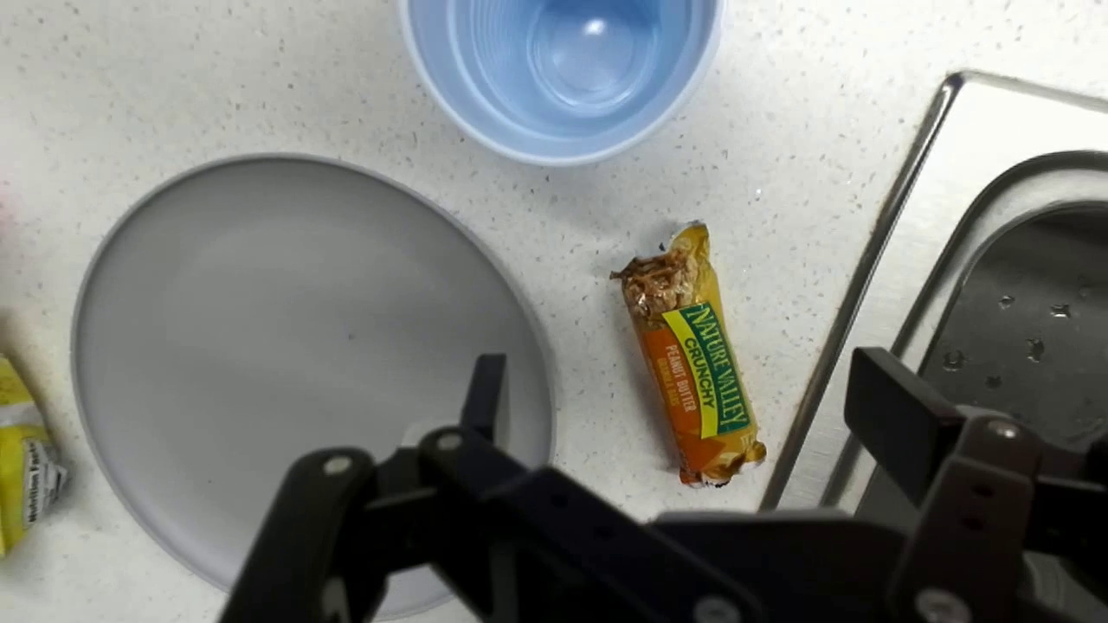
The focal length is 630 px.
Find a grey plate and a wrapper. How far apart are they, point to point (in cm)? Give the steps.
Grey plate: pixel (294, 304), depth: about 33.3 cm
Wrapper: pixel (671, 286), depth: about 28.8 cm
Offset across the image: about 19.1 cm
Depth offset = 33.3 - 28.8 = 4.5 cm
Total distance = sqrt(offset across the image^2 + depth offset^2) = sqrt(19.1^2 + 4.5^2) = 19.6 cm
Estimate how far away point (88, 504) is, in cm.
38.6
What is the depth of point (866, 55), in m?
0.276
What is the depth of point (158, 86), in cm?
31.4
